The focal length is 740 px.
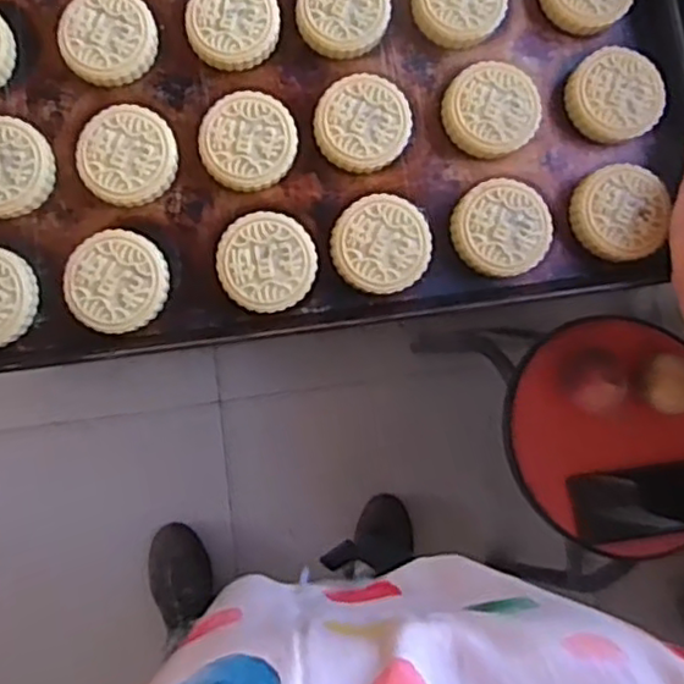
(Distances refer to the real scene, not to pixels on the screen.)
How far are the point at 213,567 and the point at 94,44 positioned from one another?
1019 millimetres

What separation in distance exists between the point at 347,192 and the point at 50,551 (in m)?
1.009

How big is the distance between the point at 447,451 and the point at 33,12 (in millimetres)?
1118

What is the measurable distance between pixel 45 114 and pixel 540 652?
0.469 m

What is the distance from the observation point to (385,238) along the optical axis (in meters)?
0.541

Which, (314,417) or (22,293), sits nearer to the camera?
(22,293)

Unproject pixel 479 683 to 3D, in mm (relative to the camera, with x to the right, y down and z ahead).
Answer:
(52, 127, 322)

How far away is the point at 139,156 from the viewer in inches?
20.41

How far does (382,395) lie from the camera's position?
1.477 meters

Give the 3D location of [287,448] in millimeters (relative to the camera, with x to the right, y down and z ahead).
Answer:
(-105, 181, 1437)

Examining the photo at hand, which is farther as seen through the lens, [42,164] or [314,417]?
[314,417]

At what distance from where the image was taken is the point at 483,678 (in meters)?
0.323

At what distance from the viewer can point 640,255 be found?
56.6 cm

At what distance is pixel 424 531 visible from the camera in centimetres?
144.1

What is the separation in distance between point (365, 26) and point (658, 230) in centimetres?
26.9

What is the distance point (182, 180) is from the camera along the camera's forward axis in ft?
1.799

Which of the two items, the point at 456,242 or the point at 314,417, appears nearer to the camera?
the point at 456,242

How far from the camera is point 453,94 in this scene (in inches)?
21.78

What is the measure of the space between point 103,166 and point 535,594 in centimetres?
38.4

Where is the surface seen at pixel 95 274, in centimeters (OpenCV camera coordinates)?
(-17.5, -5.2, 51.8)

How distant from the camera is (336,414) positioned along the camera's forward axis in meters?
1.471
